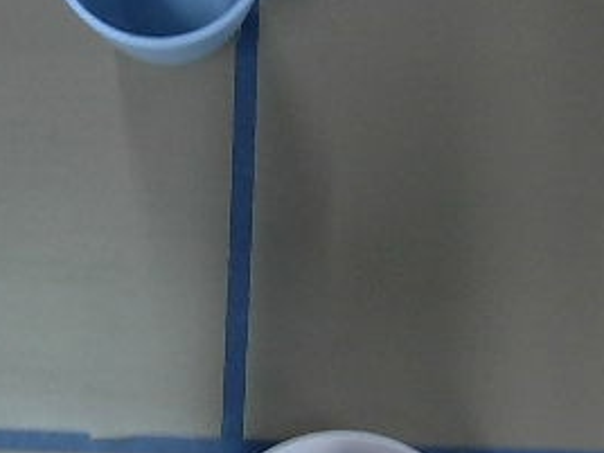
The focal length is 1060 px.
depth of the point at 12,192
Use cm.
45.8 centimeters.
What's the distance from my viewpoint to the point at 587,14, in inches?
18.5 inches.
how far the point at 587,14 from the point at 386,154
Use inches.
4.0 inches.
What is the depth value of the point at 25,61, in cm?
45.6 centimeters.
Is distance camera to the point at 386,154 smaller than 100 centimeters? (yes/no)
Yes.
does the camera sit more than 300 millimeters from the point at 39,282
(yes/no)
Yes.
